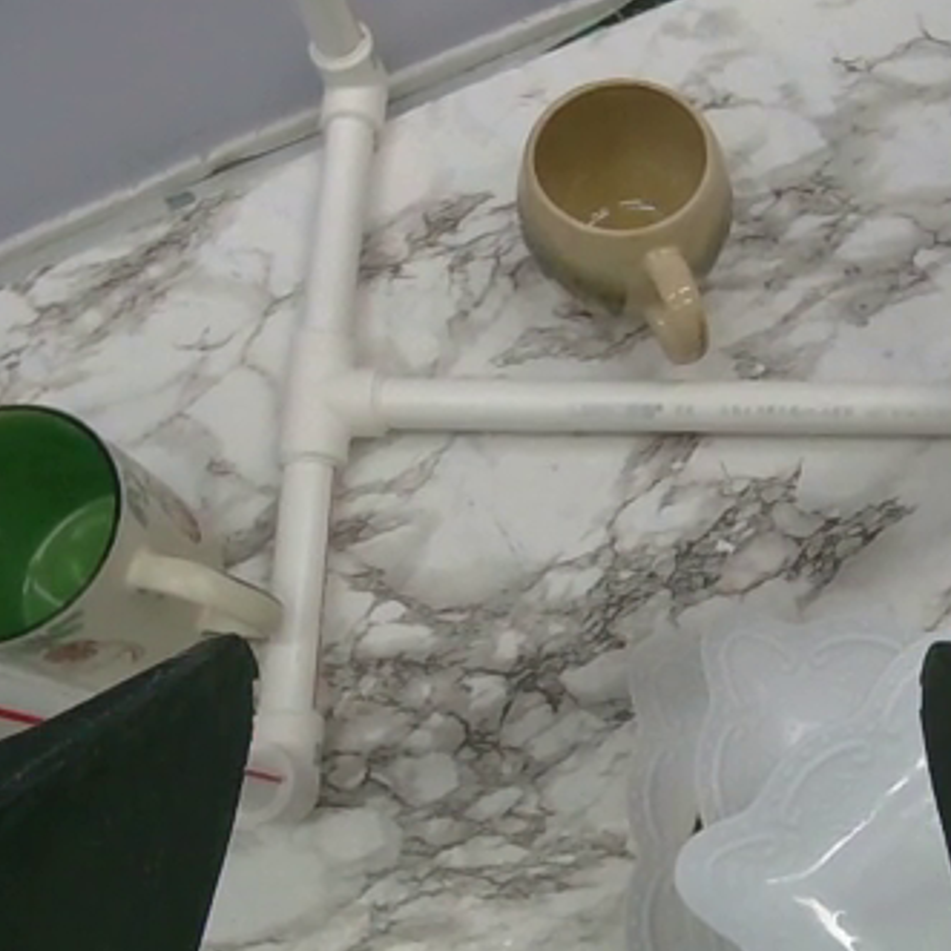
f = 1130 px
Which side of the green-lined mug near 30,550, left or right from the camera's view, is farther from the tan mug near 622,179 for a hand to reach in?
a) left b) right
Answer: a) left
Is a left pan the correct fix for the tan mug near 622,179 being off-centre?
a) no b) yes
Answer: a) no
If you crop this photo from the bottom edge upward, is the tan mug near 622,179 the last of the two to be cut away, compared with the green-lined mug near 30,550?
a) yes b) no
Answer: a) yes
